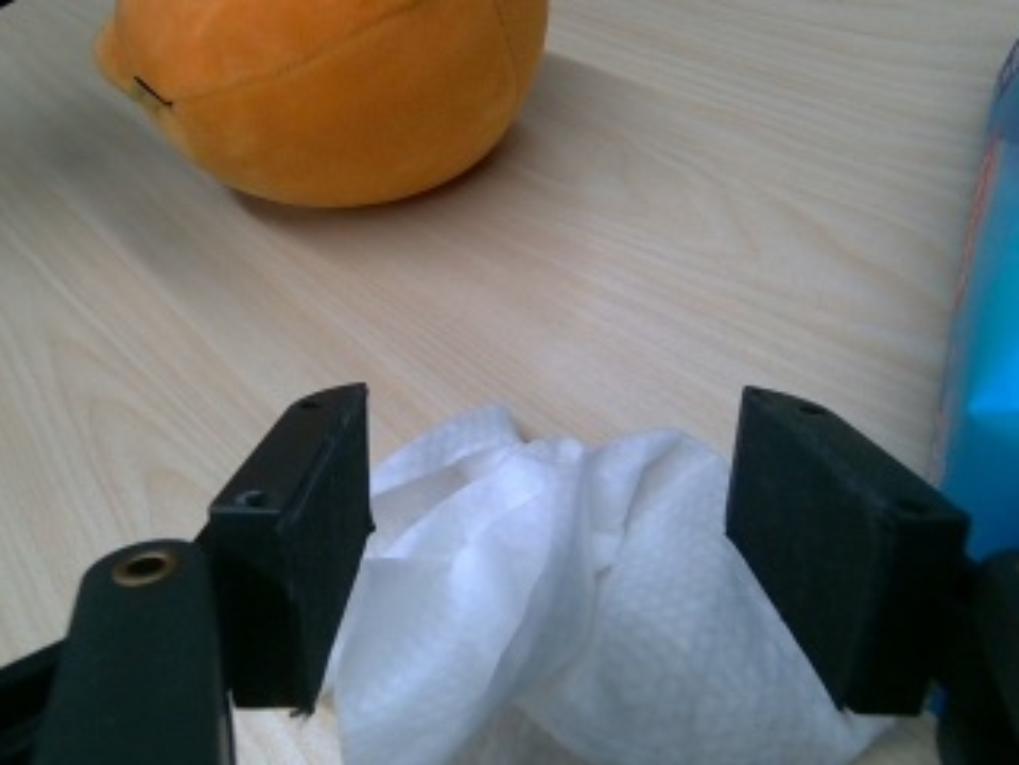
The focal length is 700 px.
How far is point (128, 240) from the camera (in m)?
0.271
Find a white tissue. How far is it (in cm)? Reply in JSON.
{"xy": [565, 635], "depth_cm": 12.9}
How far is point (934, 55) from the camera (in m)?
0.237
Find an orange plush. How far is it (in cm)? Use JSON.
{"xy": [335, 103], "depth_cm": 19.4}
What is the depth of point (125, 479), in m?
0.198
